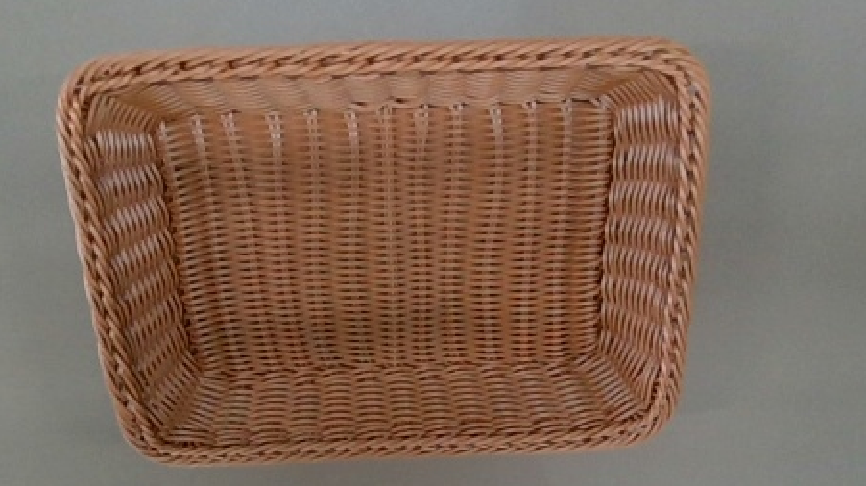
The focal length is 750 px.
The real width of the brown basket is roughly 23.9 cm.
From the viewpoint of this photo, the brown basket is 47.3 cm away.
